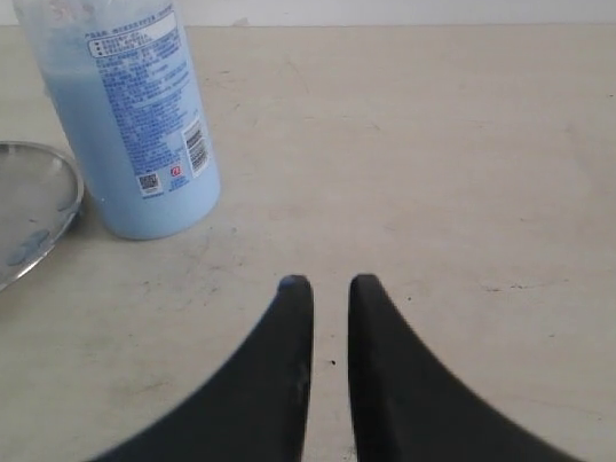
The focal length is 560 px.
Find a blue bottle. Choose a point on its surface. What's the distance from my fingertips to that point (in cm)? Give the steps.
Where the fingertips would meet: pixel (335, 313), depth: about 12.0 cm
Blue bottle: pixel (128, 95), depth: about 32.7 cm
Ahead = object depth - fingertip depth = 32.7 - 12.0 = 20.7 cm
Right of the fingertips: about -12.0 cm
Down from the fingertips: about -7.1 cm
Distance = sqrt(ahead^2 + right^2 + down^2) = sqrt(20.7^2 + (-12.0)^2 + (-7.1)^2) = 25.0 cm
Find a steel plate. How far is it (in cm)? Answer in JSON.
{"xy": [13, 213], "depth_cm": 42.0}
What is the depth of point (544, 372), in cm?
29.4
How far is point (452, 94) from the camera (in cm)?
52.7
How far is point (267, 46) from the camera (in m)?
0.641
